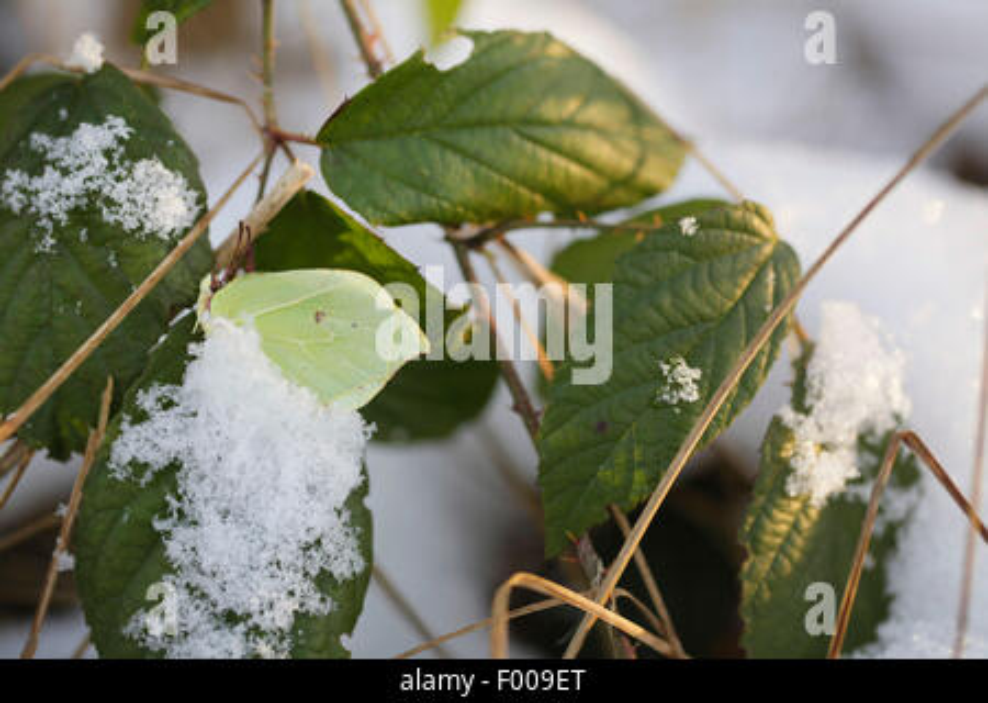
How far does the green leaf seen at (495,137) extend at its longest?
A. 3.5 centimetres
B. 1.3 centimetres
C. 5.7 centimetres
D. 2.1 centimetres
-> C
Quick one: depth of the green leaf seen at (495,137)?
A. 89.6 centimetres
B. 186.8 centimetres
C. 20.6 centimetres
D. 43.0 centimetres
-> C
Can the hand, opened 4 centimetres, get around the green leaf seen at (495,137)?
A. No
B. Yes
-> B
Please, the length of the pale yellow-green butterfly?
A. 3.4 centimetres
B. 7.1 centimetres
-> A
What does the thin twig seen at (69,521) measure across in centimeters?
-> 0.2 centimetres.
